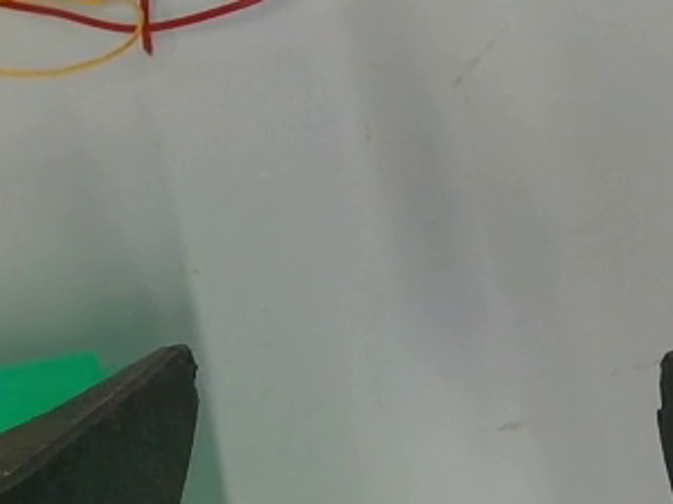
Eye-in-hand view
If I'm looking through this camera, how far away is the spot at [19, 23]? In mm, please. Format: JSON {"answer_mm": 370}
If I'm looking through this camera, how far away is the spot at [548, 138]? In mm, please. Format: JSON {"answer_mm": 331}
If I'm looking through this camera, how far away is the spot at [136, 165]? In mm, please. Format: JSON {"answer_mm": 360}
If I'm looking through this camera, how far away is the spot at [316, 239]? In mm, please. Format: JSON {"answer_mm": 346}
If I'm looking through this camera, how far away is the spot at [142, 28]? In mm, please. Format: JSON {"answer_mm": 360}
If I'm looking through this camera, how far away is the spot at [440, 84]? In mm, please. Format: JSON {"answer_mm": 339}
